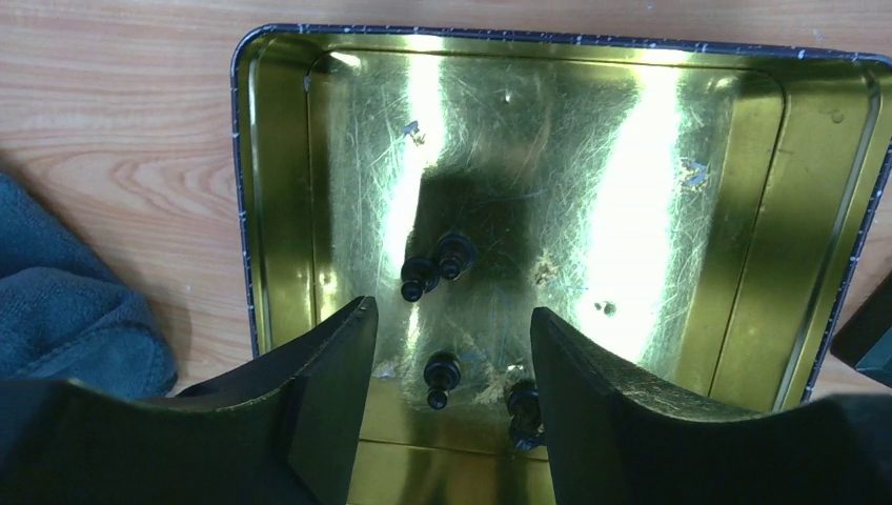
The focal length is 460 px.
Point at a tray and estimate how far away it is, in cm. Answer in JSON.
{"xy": [654, 173], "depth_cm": 16.3}
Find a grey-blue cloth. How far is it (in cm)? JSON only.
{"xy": [79, 330], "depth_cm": 18.1}
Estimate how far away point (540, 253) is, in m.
0.18
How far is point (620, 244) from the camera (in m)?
0.17
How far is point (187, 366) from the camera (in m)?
0.21
